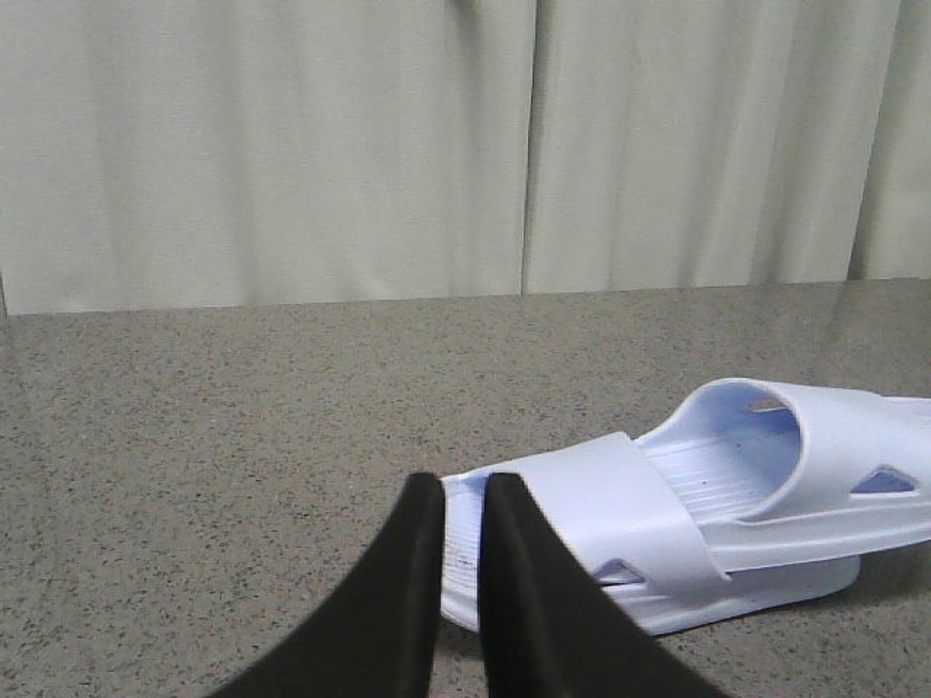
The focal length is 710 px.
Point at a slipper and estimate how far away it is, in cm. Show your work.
Position in the image: (738, 509)
Edge pixels: (665, 421), (713, 621)
Apparent size = sqrt((713 - 665)^2 + (621 - 421)^2) = 206 px
Actual size ≈ 10.0 cm
Distance from the camera = focal length * actual size / apparent size = 710 * 10.0 / 206 = 34.5 cm
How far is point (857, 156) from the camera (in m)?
0.743
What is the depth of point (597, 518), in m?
0.305
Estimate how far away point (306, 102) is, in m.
0.574
